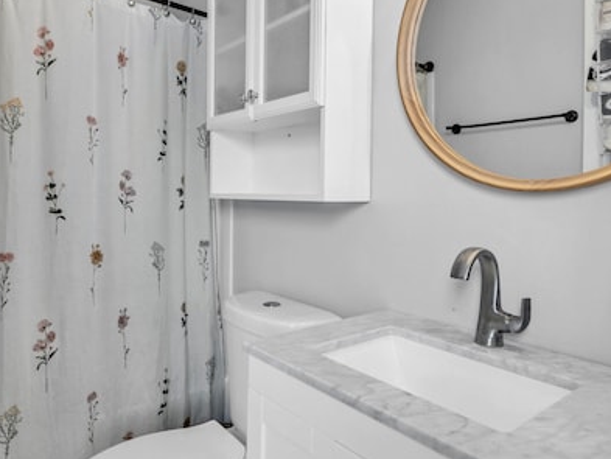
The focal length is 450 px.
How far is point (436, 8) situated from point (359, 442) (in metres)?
0.96

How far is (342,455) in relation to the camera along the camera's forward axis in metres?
0.75

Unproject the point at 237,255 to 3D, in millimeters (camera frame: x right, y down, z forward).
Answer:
(-276, 101, 1852)

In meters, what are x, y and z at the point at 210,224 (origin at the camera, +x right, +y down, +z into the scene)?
(-0.39, -0.02, 1.87)

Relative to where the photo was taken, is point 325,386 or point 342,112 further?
point 342,112

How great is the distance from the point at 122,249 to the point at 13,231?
336 millimetres

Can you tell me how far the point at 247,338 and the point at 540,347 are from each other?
0.78 meters

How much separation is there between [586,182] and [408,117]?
1.47ft

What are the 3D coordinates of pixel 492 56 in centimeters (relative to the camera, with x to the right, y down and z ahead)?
(42, -39, 98)

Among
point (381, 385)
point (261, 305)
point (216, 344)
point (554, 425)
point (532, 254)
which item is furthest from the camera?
point (216, 344)

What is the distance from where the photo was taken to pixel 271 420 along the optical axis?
0.90 m

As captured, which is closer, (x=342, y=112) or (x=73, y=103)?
(x=342, y=112)

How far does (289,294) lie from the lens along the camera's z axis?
1575 millimetres

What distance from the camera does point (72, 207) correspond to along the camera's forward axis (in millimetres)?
1511

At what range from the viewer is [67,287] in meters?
1.52

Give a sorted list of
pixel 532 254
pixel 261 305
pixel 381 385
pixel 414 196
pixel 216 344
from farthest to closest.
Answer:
pixel 216 344 > pixel 261 305 > pixel 414 196 > pixel 532 254 > pixel 381 385

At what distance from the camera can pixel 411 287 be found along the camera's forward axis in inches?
46.5

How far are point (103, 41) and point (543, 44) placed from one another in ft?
4.52

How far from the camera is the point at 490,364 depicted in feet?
3.00

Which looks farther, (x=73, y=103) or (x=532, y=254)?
(x=73, y=103)

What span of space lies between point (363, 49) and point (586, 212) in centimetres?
69

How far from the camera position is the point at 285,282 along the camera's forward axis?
1599 mm

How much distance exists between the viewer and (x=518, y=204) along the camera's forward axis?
96cm
